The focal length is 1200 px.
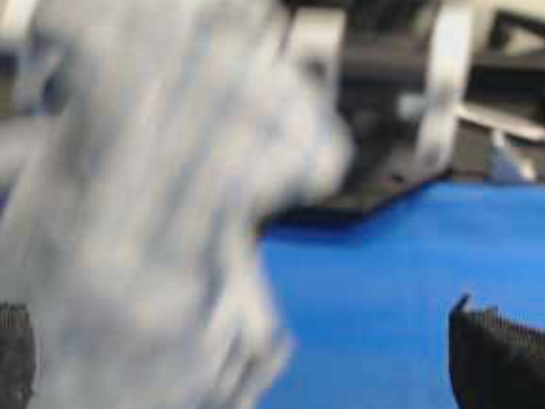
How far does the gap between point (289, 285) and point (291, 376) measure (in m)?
0.079

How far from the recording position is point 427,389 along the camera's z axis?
62.5 centimetres

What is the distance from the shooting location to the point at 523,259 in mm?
732

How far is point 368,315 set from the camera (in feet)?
2.216

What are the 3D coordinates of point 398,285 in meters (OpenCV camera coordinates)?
(0.073, 0.047, 0.701)

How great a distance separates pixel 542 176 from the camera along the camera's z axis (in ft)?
2.713

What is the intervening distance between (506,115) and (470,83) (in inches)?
2.29

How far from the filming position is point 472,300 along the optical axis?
694 millimetres

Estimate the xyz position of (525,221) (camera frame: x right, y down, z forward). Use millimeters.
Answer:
(160, 11, 768)

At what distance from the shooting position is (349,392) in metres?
0.618

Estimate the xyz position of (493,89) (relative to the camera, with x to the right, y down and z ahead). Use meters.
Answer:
(0.170, -0.088, 0.943)

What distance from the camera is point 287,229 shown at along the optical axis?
74.4 centimetres

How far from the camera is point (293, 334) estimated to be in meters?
0.657

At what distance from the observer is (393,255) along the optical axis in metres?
0.727
